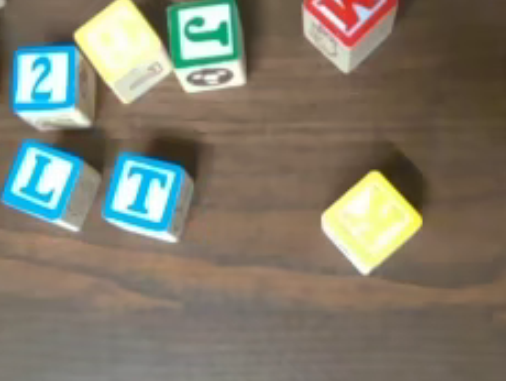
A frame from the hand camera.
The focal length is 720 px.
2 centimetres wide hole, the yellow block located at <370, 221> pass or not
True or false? false
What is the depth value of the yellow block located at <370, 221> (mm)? 291
